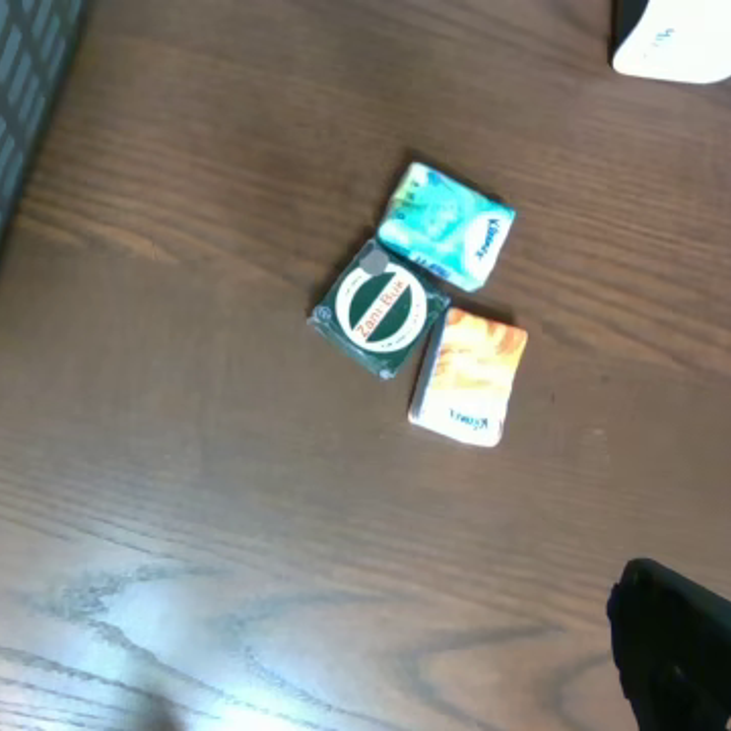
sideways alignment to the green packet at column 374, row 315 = Right by 5.3 centimetres
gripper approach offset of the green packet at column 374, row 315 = 30.2 centimetres
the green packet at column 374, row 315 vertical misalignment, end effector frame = Down by 7.6 centimetres
